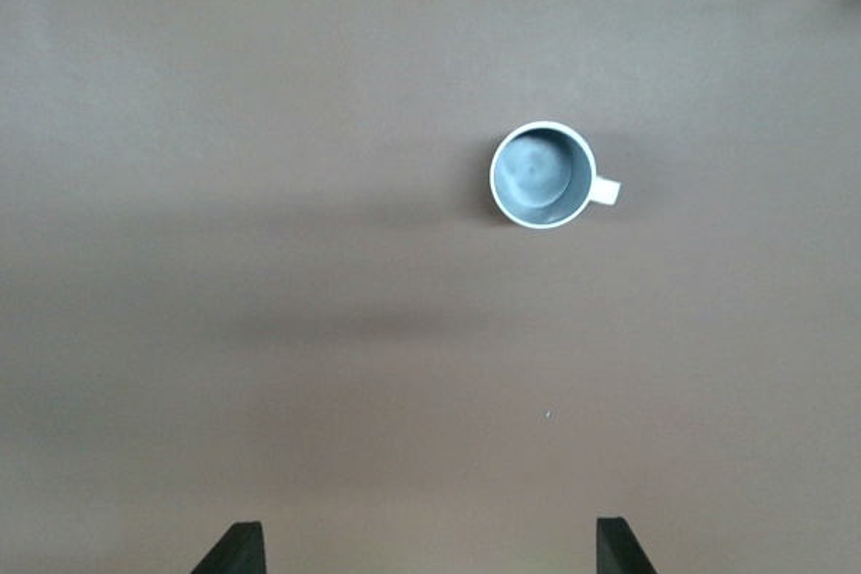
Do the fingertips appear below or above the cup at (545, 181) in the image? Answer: below
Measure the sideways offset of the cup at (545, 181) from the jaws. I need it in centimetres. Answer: right by 8.7 centimetres
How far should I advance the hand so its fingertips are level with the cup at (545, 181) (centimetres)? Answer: 39.4 centimetres
